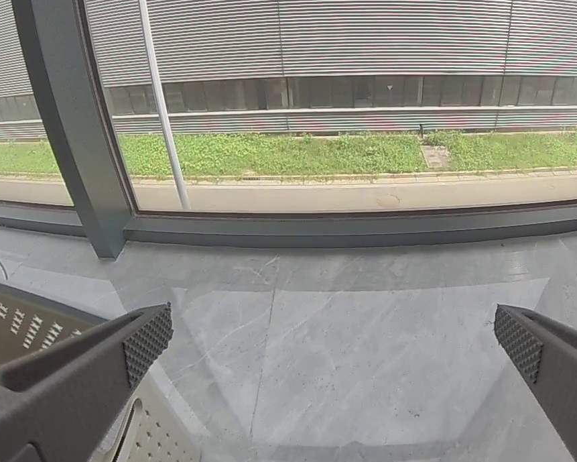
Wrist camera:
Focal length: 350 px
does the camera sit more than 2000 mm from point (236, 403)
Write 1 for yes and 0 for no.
0
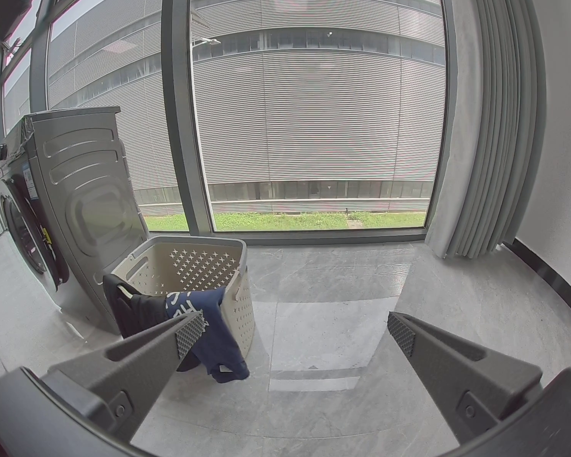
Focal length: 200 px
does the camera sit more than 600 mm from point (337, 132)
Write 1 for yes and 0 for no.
1
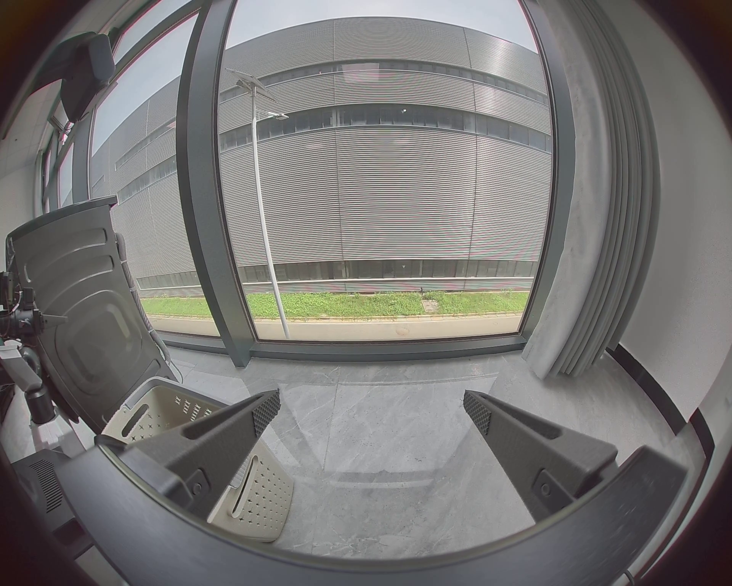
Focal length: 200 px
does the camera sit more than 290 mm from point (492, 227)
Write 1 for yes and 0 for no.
1
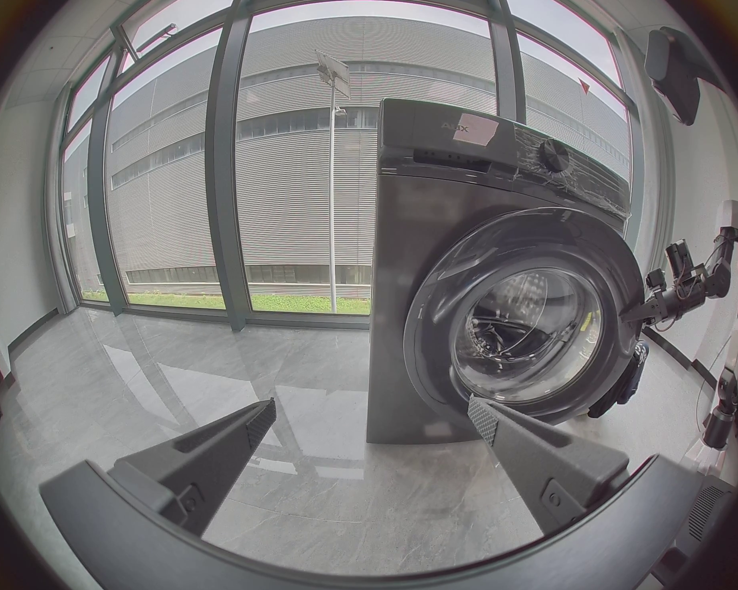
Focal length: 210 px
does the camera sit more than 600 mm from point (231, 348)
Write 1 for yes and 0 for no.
1
